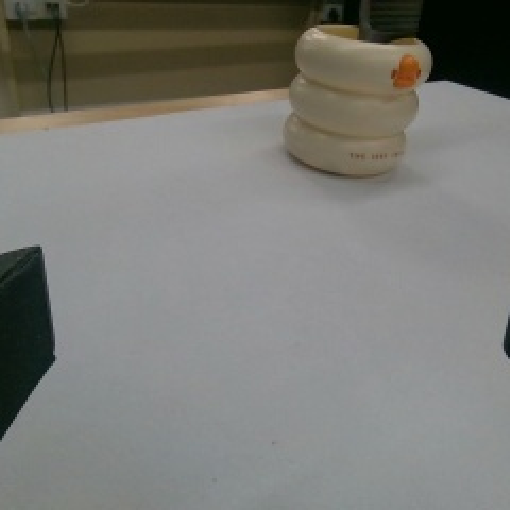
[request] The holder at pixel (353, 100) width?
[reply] It's about 9.9 centimeters across.
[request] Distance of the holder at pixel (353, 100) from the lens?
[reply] I'd say 33.6 centimeters.
